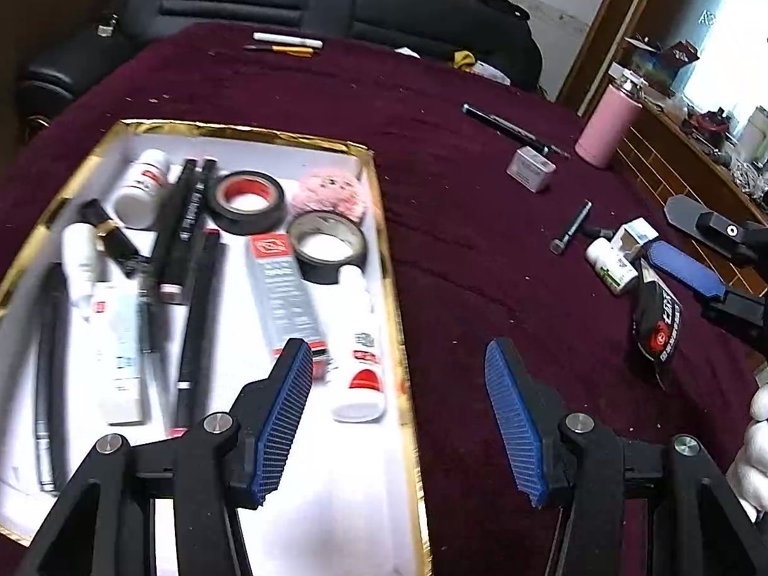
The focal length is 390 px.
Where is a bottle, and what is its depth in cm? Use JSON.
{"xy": [356, 396], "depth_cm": 17.4}
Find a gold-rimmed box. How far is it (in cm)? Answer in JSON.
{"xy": [342, 530], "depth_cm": 14.8}
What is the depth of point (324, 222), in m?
0.278
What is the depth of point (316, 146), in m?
0.308
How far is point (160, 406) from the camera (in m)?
0.158
